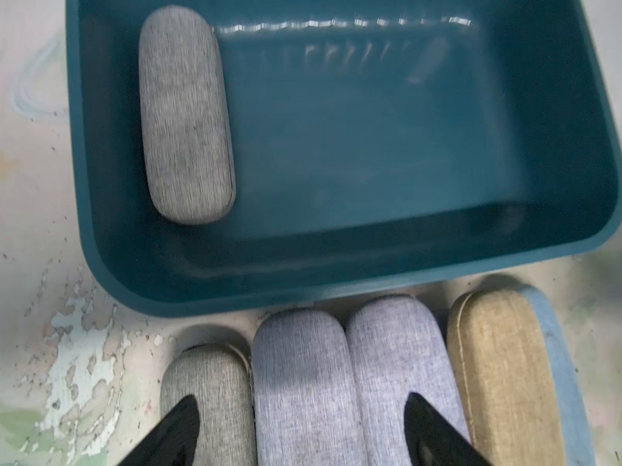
- How much farther than the lavender case at (x=299, y=351) is the surface at (x=229, y=215) from the camera? In meters, please. No need to be exact.
- Roughly 0.06 m.
- the depth at the surface at (x=0, y=62)? In meters, please. No need to be exact.
- 0.22 m from the camera.
- What's the camera depth reading for the surface at (x=486, y=113)? In meters, please. No need to be exact.
- 0.26 m.
- How much distance separates the camera from the surface at (x=111, y=98)? In meters, please. No need to be exact.
- The depth is 0.17 m.
- What's the range from the camera to the surface at (x=484, y=354)? In meters, please. No need to be exact.
- Depth: 0.16 m.
